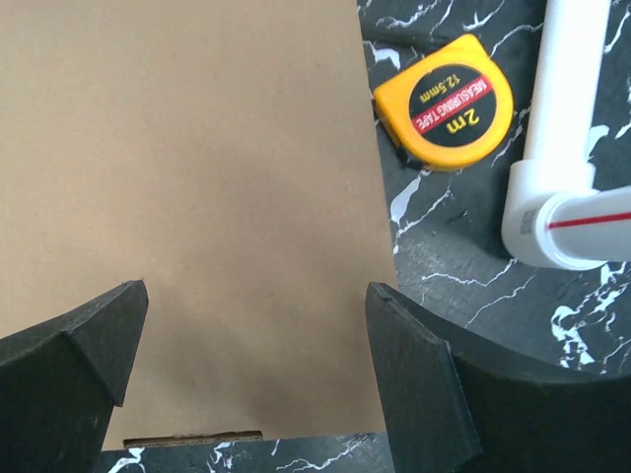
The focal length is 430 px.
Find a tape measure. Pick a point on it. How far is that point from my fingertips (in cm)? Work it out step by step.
Where the fingertips would meet: pixel (252, 291), depth ≈ 14.9 cm
Tape measure: pixel (444, 103), depth ≈ 20.4 cm
Forward = object depth - fingertip depth = 20.4 - 14.9 = 5.5 cm
Right of the fingertips ≈ 8.9 cm
Down from the fingertips ≈ -8.3 cm
Distance = √(forward² + right² + down²) = √(5.5² + 8.9² + (-8.3)²) = 13.4 cm
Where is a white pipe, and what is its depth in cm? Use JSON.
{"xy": [626, 224], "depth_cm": 12.7}
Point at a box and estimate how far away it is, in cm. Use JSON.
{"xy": [159, 132], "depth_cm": 17.9}
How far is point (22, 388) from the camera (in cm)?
7.5
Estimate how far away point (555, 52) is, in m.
0.197
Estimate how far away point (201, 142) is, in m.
0.176
